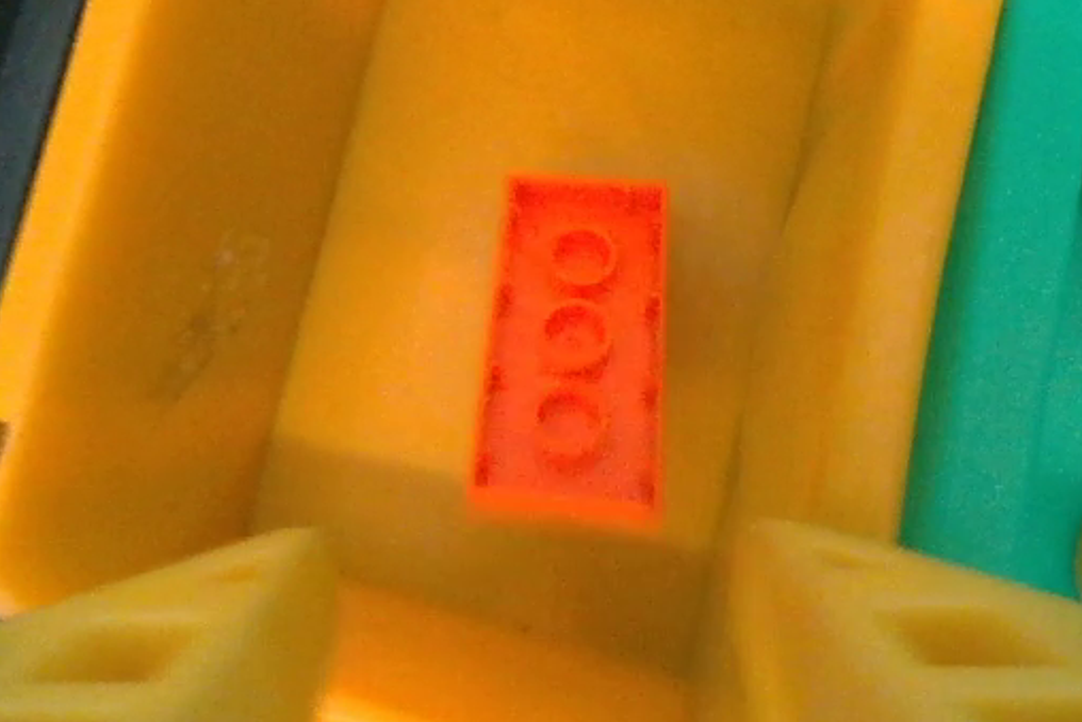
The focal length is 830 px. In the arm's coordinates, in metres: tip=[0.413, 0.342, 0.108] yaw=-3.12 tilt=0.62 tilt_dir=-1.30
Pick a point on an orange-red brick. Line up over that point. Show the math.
Orange-red brick: at (569, 343)
Going straight down, the gripper lands at: (579, 510)
Error right in the image ≈ 0.000 m
Error up in the image ≈ 0.026 m
Image right, in the arm's axes = (cos(yaw), sin(yaw)) = (cos(-3.12), sin(-3.12)) = (-1.000, -0.022)
Image up, in the arm's axes = (-sin(yaw), cos(yaw)) = (0.022, -1.000)
Move = error right × image right + error up × image up = 0.000 × (-1.000, -0.022) + 0.026 × (0.022, -1.000) = (0.001, -0.026) m
New position = tip + move = (0.413, 0.342) + (0.001, -0.026) = (0.414, 0.316) m
Length of the move = √(0.001² + (-0.026)²) = 0.026 m
Already lined up (within 0.02 m)? 0.026 ≥ 0.02, so no
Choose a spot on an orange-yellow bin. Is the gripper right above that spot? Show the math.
Orange-yellow bin: at (124, 162)
Going straight down, the gripper lands at: (579, 510)
Error right in the image ≈ -0.060 m
Error up in the image ≈ 0.051 m
Image right, in the arm's axes = (cos(yaw), sin(yaw)) = (cos(-3.12), sin(-3.12)) = (-1.000, -0.022)
Image up, in the arm's axes = (-sin(yaw), cos(yaw)) = (0.022, -1.000)
Move = error right × image right + error up × image up = -0.060 × (-1.000, -0.022) + 0.051 × (0.022, -1.000) = (0.061, -0.050) m
New position = tip + move = (0.413, 0.342) + (0.061, -0.050) = (0.474, 0.292) m
Length of the move = √(0.061² + (-0.050)²) = 0.079 m
Lined up (within 0.02 m)? 0.079 ≥ 0.02, so no
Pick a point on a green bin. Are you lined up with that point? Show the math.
Green bin: at (1038, 271)
Going straight down, the gripper lands at: (579, 510)
Error right in the image ≈ 0.058 m
Error up in the image ≈ 0.031 m
Image right, in the arm's axes = (cos(yaw), sin(yaw)) = (cos(-3.12), sin(-3.12)) = (-1.000, -0.022)
Image up, in the arm's axes = (-sin(yaw), cos(yaw)) = (0.022, -1.000)
Move = error right × image right + error up × image up = 0.058 × (-1.000, -0.022) + 0.031 × (0.022, -1.000) = (-0.057, -0.032) m
New position = tip + move = (0.413, 0.342) + (-0.057, -0.032) = (0.356, 0.310) m
Length of the move = √((-0.057)² + (-0.032)²) = 0.065 m
Lined up (within 0.02 m)? 0.065 ≥ 0.02, so no
